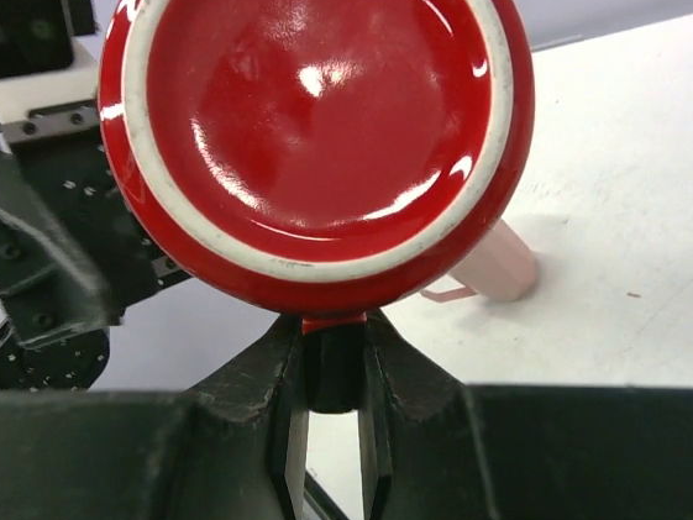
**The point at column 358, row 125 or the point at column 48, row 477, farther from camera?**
the point at column 358, row 125

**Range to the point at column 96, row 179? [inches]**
9.0 in

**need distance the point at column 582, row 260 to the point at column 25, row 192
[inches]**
19.3 in

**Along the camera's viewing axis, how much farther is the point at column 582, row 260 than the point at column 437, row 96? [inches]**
15.6 in

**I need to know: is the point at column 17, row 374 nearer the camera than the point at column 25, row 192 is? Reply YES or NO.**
NO

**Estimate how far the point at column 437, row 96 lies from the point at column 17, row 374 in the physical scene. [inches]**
11.7 in

